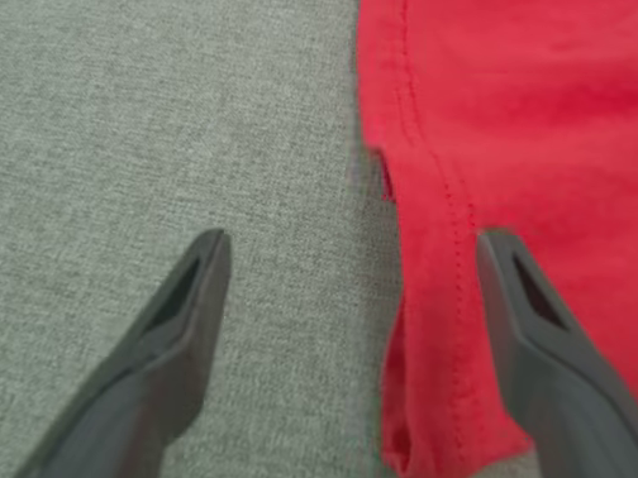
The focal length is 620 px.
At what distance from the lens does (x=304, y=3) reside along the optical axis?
0.727 ft

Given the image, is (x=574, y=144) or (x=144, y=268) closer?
(x=144, y=268)

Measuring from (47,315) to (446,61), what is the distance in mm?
144

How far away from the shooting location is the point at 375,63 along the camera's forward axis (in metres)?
0.20

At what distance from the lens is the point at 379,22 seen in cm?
21.1

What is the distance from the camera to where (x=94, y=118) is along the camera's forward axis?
17.6 cm

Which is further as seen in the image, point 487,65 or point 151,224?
point 487,65

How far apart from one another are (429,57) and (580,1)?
0.255 feet

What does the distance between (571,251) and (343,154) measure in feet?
0.22

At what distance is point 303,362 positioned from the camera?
138 mm

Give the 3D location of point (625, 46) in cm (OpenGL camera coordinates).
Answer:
(10.6, 6.7, -20.6)

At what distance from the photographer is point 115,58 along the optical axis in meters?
0.19

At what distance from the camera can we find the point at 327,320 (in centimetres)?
14.4

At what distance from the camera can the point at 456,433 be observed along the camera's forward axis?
0.13 meters

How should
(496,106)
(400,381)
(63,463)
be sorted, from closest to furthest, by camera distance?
(63,463), (400,381), (496,106)

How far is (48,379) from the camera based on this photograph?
0.434 feet

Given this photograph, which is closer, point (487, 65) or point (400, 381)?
point (400, 381)

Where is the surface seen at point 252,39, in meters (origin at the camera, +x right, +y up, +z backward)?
(-0.022, 0.067, -0.204)

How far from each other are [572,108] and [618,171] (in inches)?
1.30

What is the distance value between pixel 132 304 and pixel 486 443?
0.277 ft

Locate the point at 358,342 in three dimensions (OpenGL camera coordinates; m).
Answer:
(0.009, -0.024, -0.141)

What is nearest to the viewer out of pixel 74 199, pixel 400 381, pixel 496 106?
pixel 400 381

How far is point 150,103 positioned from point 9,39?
0.184 ft
